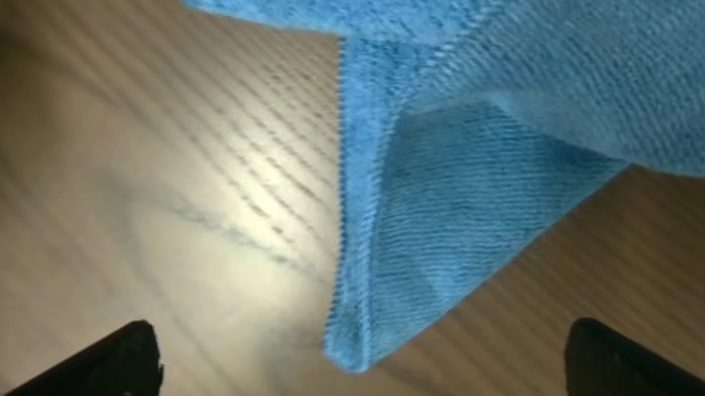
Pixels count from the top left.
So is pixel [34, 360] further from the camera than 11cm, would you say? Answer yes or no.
Yes.
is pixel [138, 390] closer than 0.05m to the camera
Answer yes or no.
No.
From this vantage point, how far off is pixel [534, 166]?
Roughly 15.2cm.
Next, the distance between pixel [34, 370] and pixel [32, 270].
Roughly 6.1cm.
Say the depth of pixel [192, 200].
Roughly 20.1cm.
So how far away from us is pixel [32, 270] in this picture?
Roughly 24.0cm.
